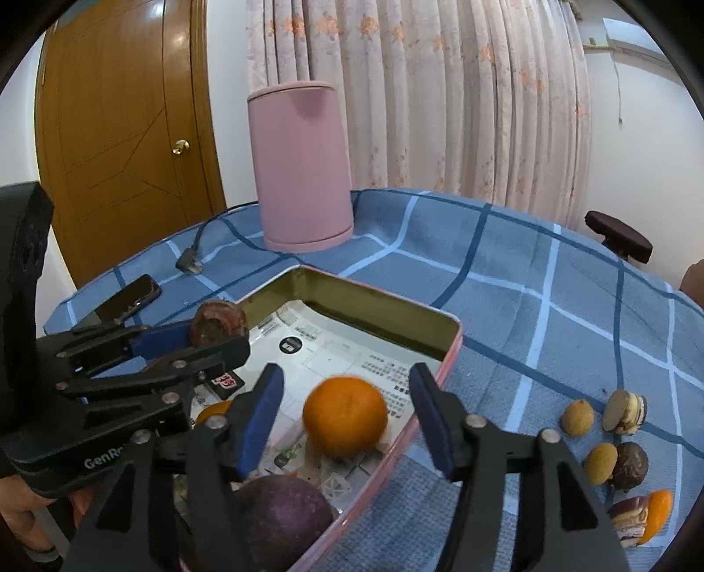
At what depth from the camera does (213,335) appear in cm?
14.6

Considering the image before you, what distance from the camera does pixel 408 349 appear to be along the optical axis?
19.9 centimetres

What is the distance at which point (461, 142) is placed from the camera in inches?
39.77

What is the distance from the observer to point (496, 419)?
145 mm

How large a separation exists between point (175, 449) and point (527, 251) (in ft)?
1.18

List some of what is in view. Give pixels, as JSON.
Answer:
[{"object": "paper-lined tin tray", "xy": [449, 348]}]

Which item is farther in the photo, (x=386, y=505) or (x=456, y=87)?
(x=456, y=87)

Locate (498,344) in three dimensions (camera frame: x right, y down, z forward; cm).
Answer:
(13.0, 3.6, 19.8)

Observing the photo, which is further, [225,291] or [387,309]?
[225,291]

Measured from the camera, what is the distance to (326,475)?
0.13 meters

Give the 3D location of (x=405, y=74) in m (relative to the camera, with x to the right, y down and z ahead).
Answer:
(0.244, -0.904, 0.769)

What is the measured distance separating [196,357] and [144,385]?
3.4 cm

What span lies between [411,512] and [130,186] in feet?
3.78

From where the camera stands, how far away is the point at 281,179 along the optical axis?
305 millimetres

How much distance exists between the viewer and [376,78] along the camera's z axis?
735 mm

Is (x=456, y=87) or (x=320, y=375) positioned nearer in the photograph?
(x=320, y=375)

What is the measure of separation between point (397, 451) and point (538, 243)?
0.989 feet

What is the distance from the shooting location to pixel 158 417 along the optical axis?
0.07 metres
